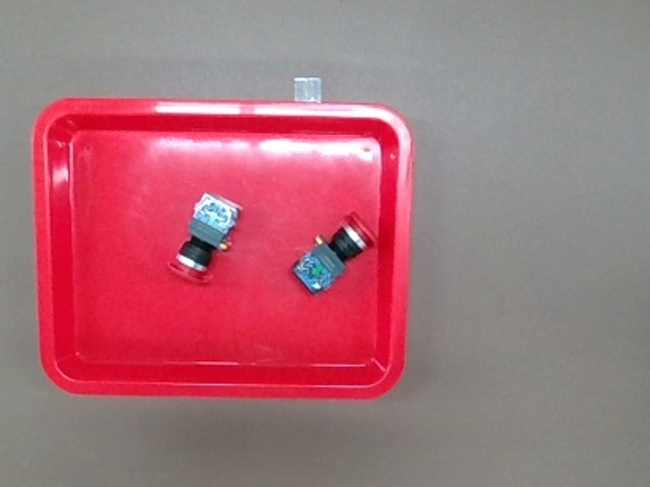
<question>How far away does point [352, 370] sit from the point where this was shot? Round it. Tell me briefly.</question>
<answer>0.58 m from the camera.</answer>
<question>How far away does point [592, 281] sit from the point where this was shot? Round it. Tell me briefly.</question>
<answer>0.59 m from the camera.</answer>
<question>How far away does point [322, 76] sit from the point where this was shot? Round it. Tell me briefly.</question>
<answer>0.57 m from the camera.</answer>
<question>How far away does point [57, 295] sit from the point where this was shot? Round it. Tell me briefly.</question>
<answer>0.54 m from the camera.</answer>
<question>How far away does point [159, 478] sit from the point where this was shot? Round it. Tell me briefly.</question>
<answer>0.58 m from the camera.</answer>
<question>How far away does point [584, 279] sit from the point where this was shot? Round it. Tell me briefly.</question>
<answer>0.59 m from the camera.</answer>
